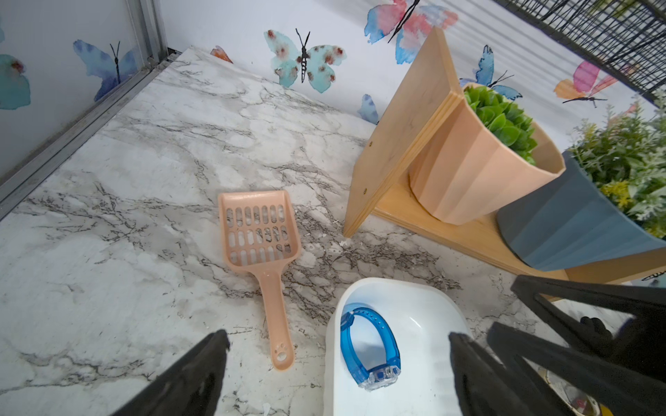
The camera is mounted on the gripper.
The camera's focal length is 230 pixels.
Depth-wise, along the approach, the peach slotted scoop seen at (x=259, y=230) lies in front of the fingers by 19.9 centimetres.
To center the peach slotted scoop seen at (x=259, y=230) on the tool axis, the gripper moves 10.0 centimetres to the left and 6.9 centimetres down.
